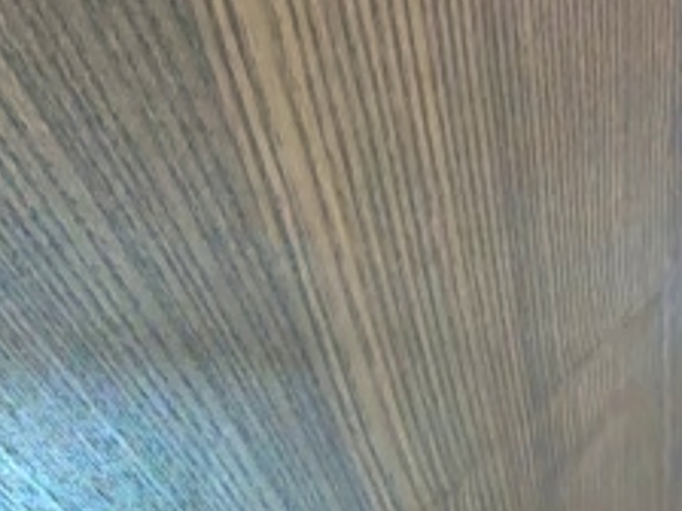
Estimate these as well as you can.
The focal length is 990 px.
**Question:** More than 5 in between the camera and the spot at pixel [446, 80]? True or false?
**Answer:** True.

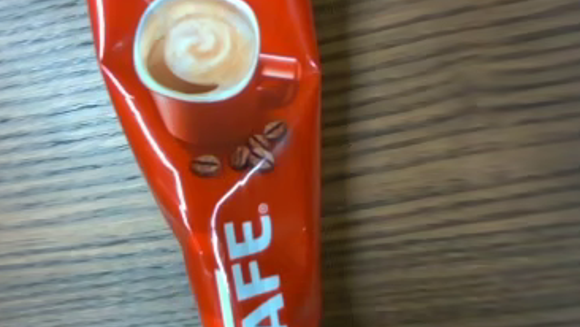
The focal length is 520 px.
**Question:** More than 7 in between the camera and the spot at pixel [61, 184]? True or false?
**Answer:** False.

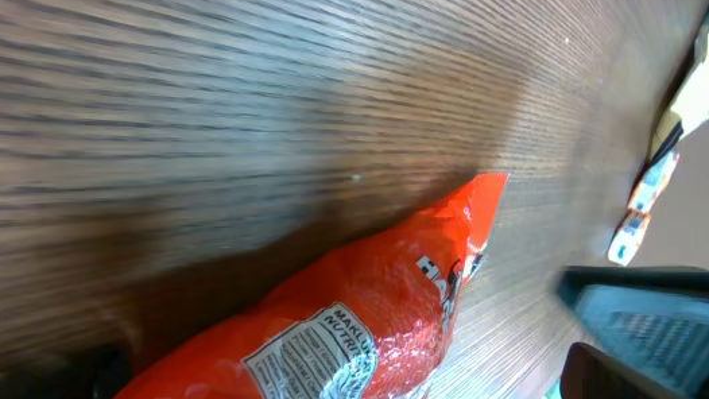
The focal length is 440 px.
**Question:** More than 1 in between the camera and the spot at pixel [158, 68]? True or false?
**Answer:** True.

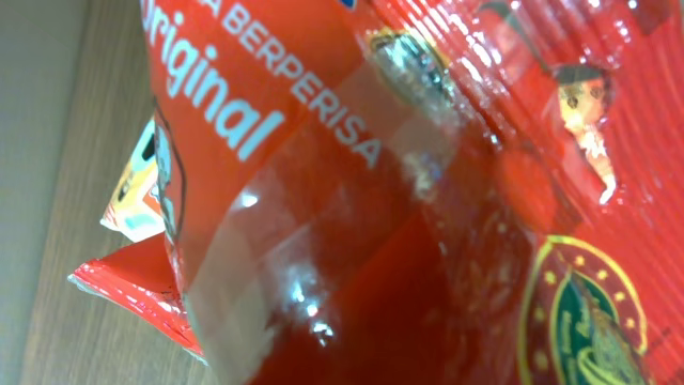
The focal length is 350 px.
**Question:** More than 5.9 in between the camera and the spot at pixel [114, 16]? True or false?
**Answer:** True.

